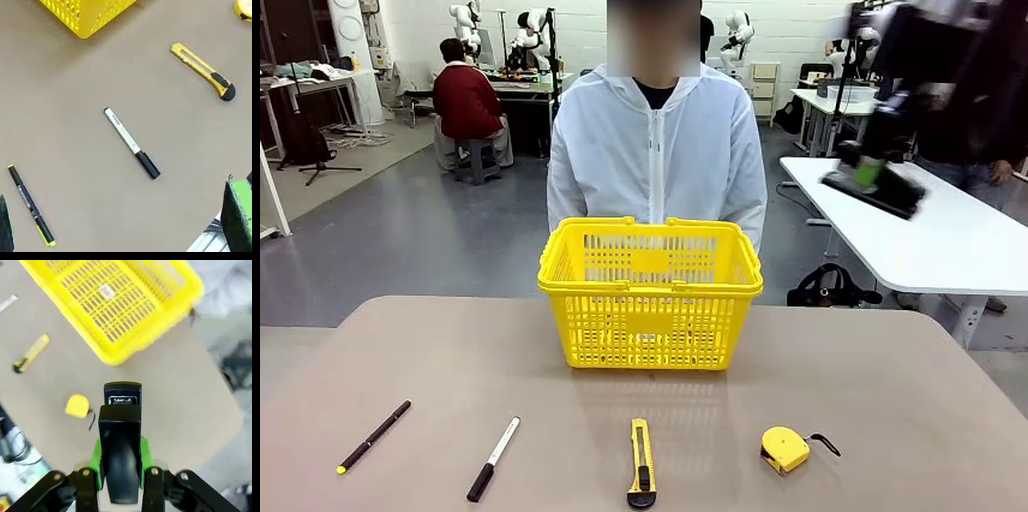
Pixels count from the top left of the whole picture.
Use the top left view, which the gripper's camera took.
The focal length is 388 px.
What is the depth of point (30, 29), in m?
0.678
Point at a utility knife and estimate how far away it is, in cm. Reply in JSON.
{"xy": [204, 72], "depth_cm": 69.3}
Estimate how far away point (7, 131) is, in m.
0.596
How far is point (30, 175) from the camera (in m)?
0.577
